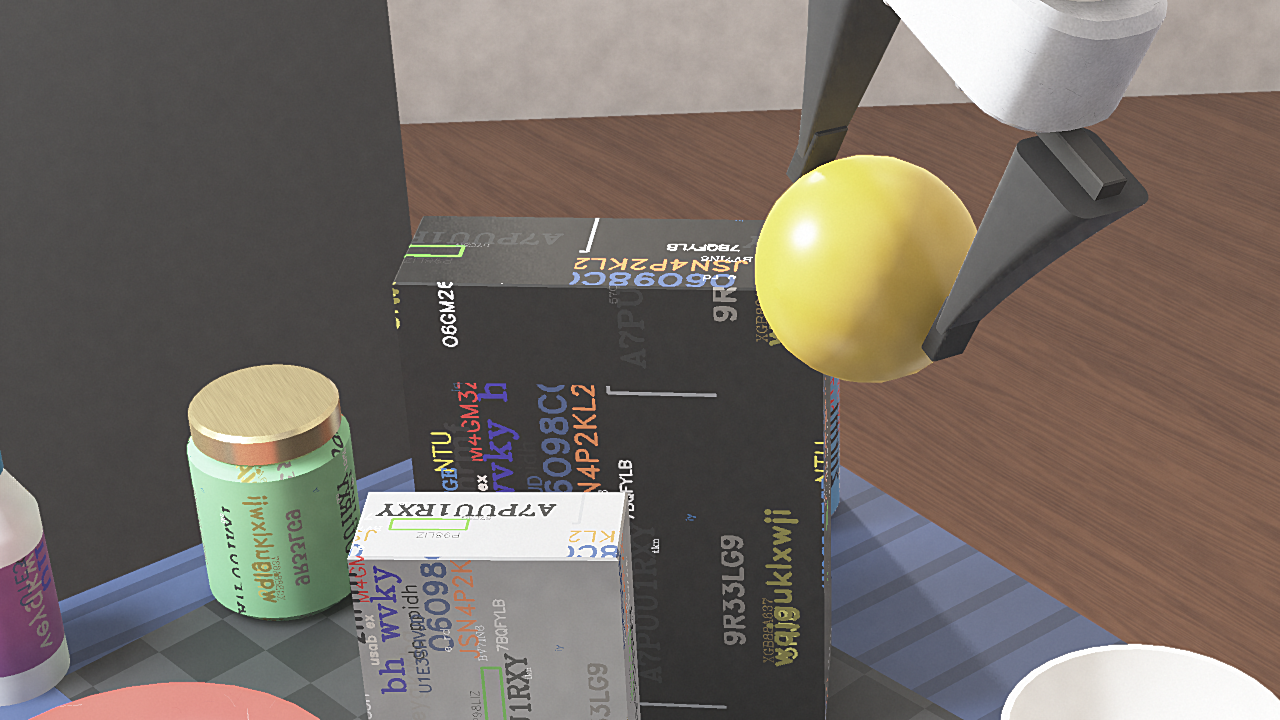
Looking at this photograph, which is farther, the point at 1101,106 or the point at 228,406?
the point at 228,406

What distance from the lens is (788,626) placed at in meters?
0.91

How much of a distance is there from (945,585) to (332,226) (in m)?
0.53

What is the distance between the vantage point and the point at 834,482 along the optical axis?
106.0 centimetres

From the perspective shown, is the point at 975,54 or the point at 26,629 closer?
the point at 975,54

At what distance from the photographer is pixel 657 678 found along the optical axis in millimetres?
933

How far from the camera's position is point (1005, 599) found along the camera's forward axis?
1.01 metres

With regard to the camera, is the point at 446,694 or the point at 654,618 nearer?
the point at 446,694

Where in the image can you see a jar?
(274,490)

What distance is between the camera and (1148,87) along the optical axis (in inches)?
148.61

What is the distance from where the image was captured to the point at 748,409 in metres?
0.86

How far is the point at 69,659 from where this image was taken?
39.36 inches

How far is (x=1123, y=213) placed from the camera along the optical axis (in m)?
0.58

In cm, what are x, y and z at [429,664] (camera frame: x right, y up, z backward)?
(-6.9, -10.0, -74.8)

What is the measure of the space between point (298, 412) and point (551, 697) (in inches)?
10.94

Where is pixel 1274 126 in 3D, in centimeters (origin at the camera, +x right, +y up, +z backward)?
(101.5, 37.4, -365.5)

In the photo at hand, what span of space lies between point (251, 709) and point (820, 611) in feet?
0.78

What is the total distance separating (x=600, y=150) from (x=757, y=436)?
2.85m
